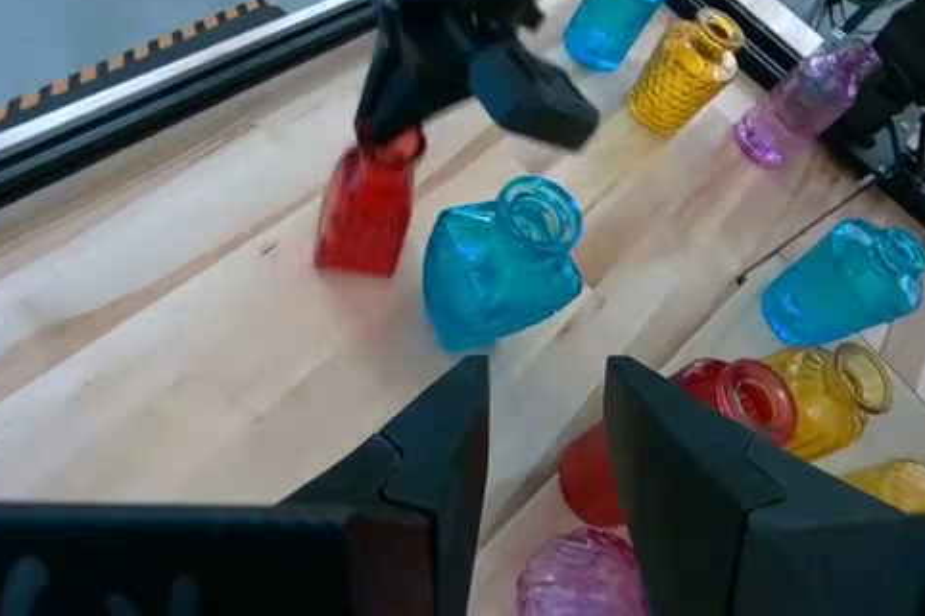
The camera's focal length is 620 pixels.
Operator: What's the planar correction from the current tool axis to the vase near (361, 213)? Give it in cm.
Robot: Go 8.9 cm to the left and 3.2 cm down.
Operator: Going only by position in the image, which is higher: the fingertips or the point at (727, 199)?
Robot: The point at (727, 199) is higher in the image.
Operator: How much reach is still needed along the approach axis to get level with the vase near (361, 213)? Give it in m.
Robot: 0.248 m forward.
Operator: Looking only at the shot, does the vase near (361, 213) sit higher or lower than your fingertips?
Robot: In the shot, the vase near (361, 213) appears higher than the fingertips.
